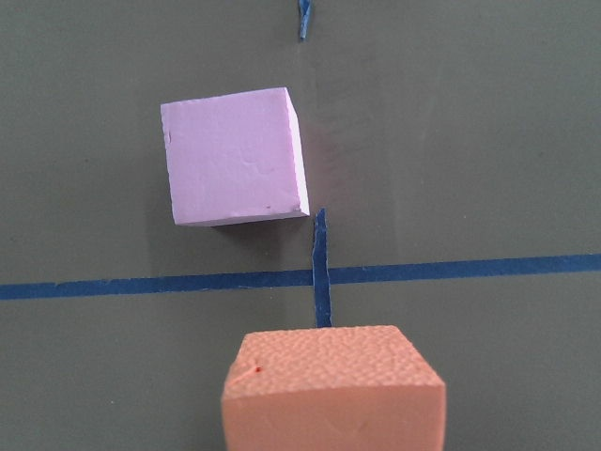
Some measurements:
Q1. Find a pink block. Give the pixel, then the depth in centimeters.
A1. (234, 154), 20.9 cm

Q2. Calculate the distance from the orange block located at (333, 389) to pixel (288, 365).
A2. 1.8 cm

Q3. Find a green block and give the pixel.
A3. not in view

